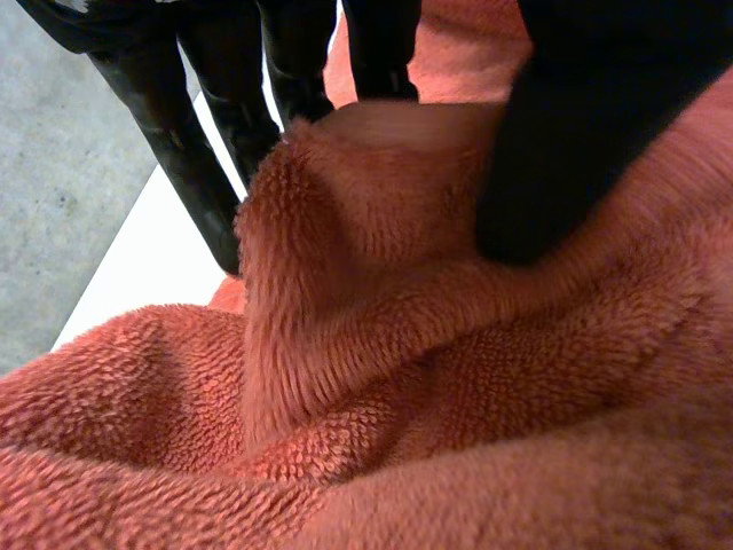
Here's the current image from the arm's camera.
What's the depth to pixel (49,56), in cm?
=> about 61.6 centimetres
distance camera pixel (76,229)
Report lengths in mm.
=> about 596 millimetres
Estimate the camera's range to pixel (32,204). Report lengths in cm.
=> about 56.5 centimetres
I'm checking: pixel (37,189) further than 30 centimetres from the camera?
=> yes
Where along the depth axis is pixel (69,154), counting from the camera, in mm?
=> about 609 millimetres
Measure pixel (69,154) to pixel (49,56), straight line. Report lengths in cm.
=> about 14.0 centimetres
